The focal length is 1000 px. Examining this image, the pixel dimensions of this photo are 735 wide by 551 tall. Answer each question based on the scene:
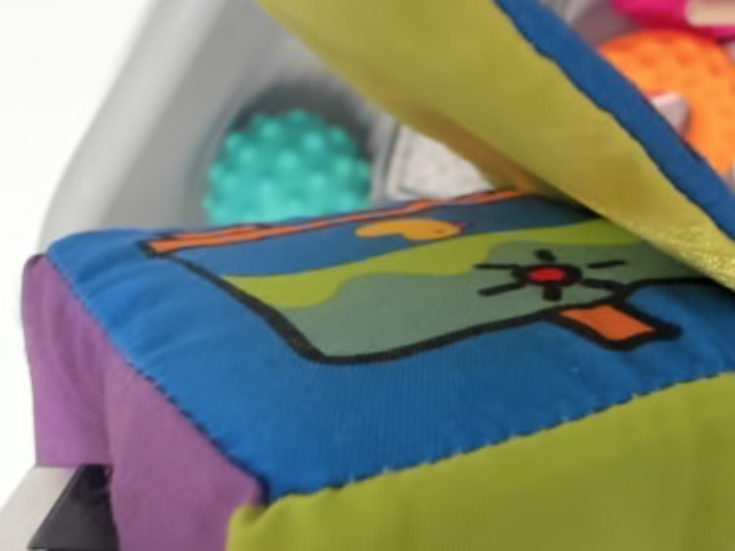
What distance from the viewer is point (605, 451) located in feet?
0.280

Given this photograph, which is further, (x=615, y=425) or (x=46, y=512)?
(x=46, y=512)

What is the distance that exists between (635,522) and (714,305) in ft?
0.099

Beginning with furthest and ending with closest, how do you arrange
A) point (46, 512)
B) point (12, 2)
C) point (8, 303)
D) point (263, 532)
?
point (8, 303)
point (12, 2)
point (46, 512)
point (263, 532)

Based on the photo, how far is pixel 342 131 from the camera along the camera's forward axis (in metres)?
0.400

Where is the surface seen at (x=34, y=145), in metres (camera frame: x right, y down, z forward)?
(-0.149, -0.059, 0.461)

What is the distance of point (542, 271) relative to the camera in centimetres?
11.2

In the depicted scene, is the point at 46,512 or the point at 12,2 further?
the point at 12,2

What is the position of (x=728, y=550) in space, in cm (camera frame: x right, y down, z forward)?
(3.5, 2.7, 9.7)

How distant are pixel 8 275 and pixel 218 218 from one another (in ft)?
0.466

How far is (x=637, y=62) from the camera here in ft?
1.231

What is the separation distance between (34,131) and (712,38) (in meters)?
0.296

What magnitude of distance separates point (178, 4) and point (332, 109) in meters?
0.127

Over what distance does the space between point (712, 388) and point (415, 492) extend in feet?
0.113

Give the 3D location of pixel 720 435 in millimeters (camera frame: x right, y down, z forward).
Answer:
(34, 15, 95)

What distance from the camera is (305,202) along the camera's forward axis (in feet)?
1.261

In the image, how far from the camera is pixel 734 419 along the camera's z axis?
0.096 meters

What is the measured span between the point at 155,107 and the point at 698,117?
0.217m

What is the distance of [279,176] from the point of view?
0.385m

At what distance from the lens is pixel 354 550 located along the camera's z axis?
73 mm

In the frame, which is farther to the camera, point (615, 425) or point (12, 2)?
point (12, 2)

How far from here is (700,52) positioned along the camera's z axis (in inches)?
14.85

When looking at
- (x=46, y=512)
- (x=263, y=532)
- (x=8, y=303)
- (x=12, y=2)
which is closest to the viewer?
(x=263, y=532)
